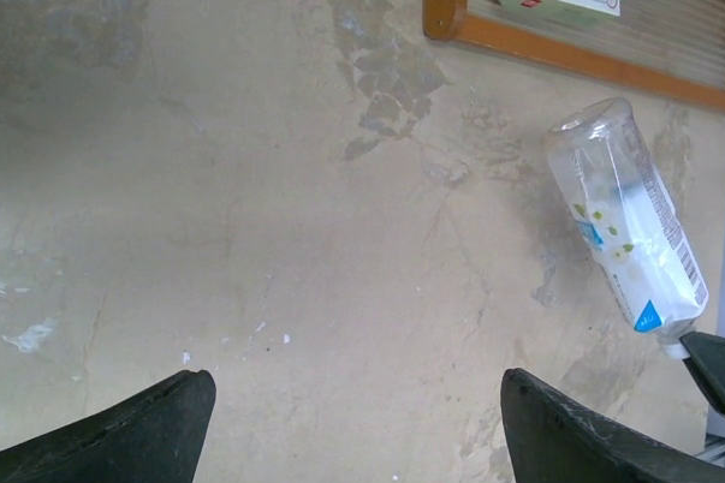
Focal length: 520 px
Splitting the photo into two halves along a vertical line through the gripper, is the bottle near (611, 185) found in the right or left part?
A. left B. right
Answer: B. right
Measuring the white cap near (675, 351)'s sideways offset from the gripper along the camera's left-to-right axis, is it negative or positive?
A. negative B. positive
Answer: B. positive
If the gripper ignored the item closer to the image's top edge, which of the white cap near (675, 351) or the bottle near (611, 185) would it pick?
A. the bottle B. the white cap
Answer: B. the white cap
To close the horizontal gap between the bottle near (611, 185) and the gripper by moving only the bottle near (611, 185), should it be shifted left or right?
A. right B. left
Answer: B. left
